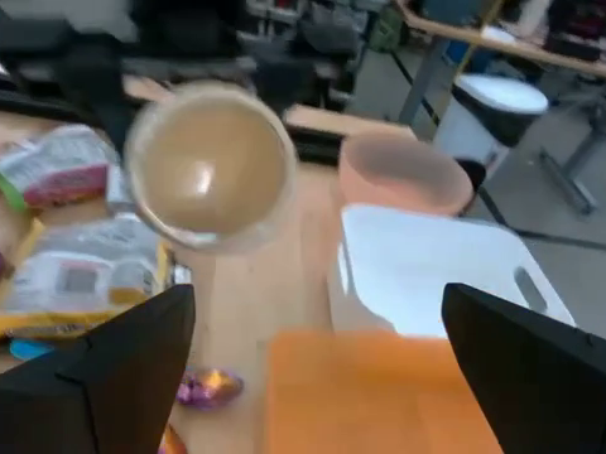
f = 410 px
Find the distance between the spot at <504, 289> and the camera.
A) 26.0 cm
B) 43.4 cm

B

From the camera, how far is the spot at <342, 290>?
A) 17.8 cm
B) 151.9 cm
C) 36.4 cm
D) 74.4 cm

C

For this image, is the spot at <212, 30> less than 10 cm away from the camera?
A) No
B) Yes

A

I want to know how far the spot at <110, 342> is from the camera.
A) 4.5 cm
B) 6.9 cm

B

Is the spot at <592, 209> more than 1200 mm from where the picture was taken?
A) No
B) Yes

B

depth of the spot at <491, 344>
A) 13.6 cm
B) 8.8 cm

B

